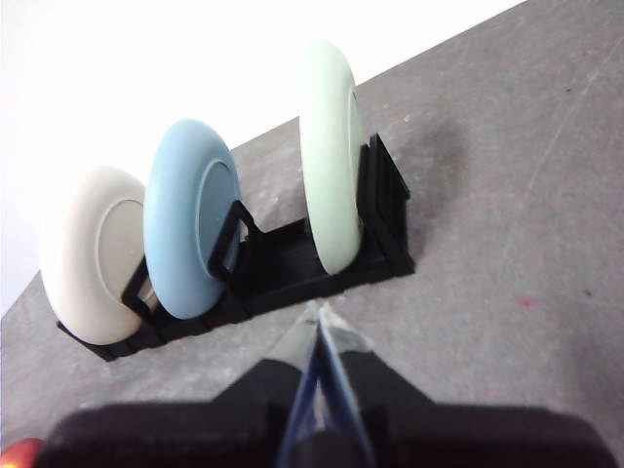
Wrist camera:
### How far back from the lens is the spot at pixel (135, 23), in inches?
28.6 in

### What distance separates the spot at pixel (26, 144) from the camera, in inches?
35.7 in

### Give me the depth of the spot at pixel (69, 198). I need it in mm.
415 mm

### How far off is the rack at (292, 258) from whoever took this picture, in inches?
18.9 in

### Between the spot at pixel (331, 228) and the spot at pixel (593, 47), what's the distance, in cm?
37.9 cm

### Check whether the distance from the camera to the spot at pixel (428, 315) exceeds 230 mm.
yep

